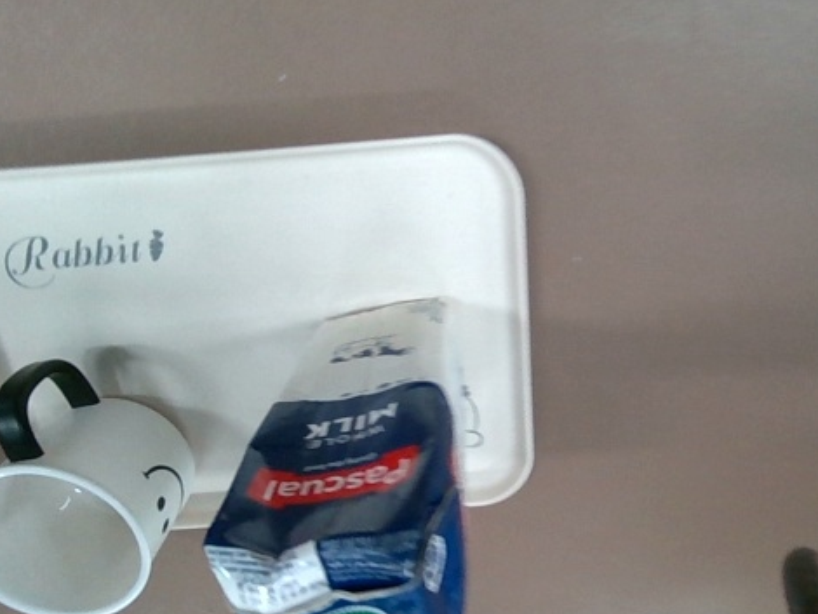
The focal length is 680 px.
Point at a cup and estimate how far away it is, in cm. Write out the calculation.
Pixel: (56, 531)
Opposite edges: (13, 607), (115, 398)
Apparent size = sqrt((115 - 13)**2 + (607 - 398)**2) = 233 px
Real size ~ 11.7 cm
Depth = focal length * real size / apparent size = 680 * 11.7 / 233 = 34.1 cm
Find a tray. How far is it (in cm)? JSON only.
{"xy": [180, 277], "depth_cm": 36.0}
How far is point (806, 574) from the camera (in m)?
0.125
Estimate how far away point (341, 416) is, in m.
0.259
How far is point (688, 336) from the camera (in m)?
0.393
